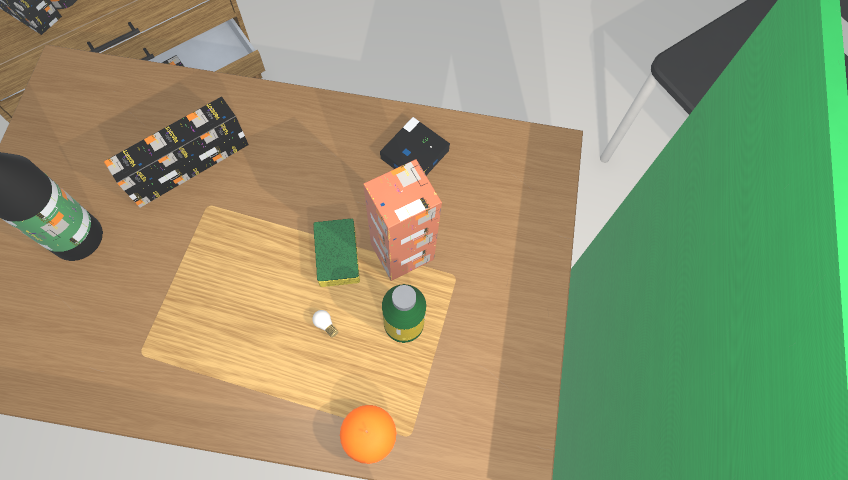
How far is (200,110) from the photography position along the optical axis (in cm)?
94.9

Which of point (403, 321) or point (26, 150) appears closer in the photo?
point (403, 321)

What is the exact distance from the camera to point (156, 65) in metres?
1.075

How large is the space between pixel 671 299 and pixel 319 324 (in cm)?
50.6

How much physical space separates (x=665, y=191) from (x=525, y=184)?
230 millimetres

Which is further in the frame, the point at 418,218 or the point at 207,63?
the point at 207,63

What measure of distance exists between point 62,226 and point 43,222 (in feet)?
0.109

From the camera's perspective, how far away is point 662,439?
0.882m

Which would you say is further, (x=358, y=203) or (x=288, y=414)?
(x=358, y=203)

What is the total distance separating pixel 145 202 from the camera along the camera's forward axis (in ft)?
3.215

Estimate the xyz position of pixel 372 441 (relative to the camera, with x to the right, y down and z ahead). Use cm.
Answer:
(-6.4, 25.2, 80.8)

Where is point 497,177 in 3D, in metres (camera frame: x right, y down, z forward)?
(0.116, -0.099, 1.021)

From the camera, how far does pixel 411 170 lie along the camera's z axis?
2.576 ft

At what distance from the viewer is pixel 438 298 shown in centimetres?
94.6

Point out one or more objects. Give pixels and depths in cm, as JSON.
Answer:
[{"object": "sponge", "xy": [336, 252], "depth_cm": 93.1}, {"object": "box", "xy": [403, 218], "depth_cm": 76.2}]

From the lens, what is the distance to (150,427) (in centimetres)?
87.0

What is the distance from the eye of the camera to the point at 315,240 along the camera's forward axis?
36.87 inches

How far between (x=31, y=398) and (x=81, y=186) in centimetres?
31.9
